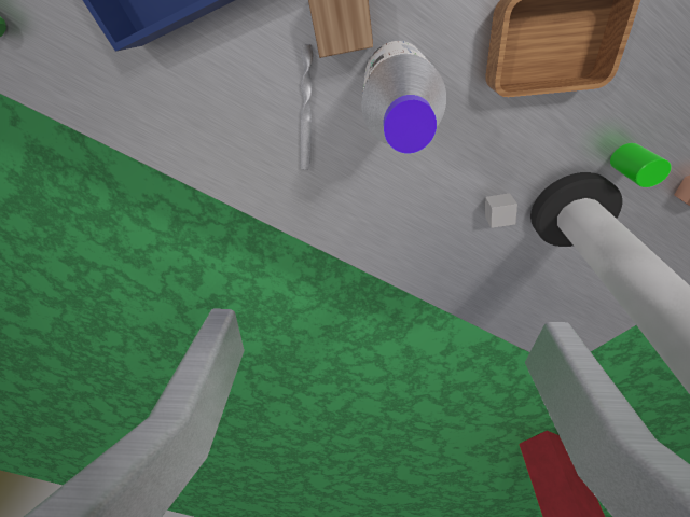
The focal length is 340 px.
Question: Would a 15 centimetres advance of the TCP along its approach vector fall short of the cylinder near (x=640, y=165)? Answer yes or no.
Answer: yes

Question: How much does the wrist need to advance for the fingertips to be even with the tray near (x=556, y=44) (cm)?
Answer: 30.9 centimetres

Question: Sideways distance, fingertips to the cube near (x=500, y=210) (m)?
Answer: 0.155 metres right

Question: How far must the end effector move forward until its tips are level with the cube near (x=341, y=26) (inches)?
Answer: 10.7 inches

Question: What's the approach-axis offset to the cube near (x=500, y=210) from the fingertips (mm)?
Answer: 289 millimetres

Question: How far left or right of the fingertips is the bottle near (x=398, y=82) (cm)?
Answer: 1.6 centimetres right

